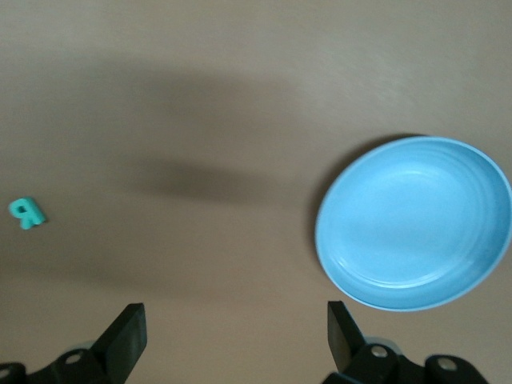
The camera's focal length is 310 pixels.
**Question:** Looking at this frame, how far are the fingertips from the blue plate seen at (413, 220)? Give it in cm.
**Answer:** 25.0

